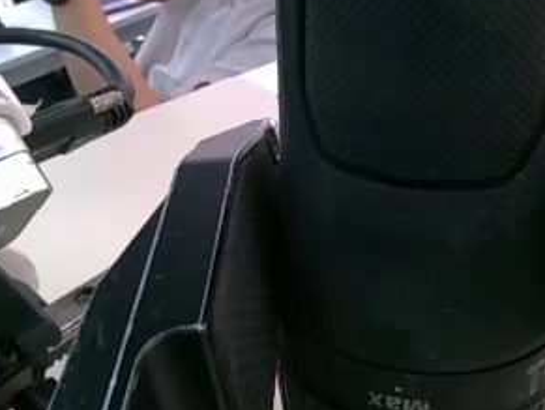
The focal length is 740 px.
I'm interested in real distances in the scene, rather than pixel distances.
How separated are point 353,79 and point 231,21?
932 millimetres

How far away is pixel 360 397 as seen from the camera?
9.0cm

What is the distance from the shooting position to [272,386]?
0.087 m

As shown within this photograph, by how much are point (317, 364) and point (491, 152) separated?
36 mm

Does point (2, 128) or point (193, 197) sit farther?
point (2, 128)

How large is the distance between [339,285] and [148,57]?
0.984m

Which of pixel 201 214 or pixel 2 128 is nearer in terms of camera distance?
pixel 201 214

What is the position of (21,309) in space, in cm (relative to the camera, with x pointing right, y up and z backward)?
(-5.8, -2.4, -18.2)

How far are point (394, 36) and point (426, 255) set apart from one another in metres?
0.024

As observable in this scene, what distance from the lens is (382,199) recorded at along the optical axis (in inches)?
2.93

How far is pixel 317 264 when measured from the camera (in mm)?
83

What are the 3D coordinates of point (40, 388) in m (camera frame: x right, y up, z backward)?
(-0.053, -0.042, -0.182)

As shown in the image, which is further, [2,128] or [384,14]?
[2,128]

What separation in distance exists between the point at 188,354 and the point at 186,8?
39.90 inches

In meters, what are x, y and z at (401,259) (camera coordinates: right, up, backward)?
(0.014, -0.006, -0.078)

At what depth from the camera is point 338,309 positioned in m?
0.085

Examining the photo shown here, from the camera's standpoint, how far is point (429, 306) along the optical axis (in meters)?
0.081

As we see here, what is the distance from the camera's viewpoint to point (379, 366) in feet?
0.286

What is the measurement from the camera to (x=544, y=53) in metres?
0.065

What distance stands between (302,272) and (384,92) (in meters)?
0.026

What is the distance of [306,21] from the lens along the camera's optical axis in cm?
7.0
